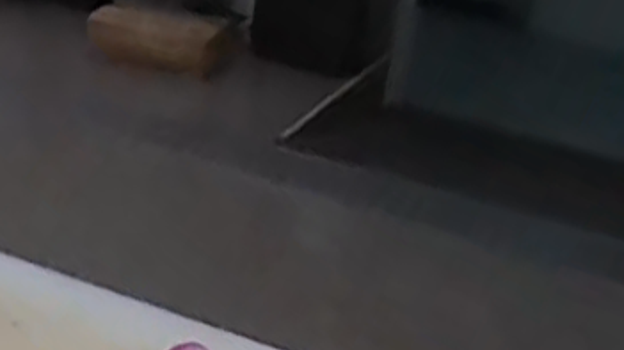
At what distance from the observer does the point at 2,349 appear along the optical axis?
0.843 metres

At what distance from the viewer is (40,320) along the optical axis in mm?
883

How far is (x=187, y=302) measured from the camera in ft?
8.768

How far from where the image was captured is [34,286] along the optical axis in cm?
92.8

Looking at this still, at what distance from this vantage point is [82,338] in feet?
2.858

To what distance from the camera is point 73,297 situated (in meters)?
0.922

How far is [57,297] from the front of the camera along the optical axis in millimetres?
915

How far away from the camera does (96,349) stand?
2.824 feet

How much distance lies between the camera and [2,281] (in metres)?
0.931
